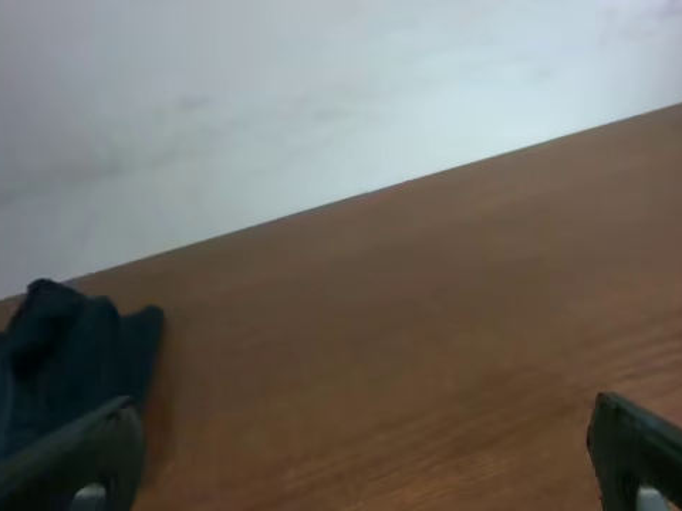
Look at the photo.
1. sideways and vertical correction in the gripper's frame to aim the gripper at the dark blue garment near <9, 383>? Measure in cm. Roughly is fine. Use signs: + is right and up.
(-21, -12)
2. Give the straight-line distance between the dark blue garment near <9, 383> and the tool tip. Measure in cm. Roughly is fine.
28
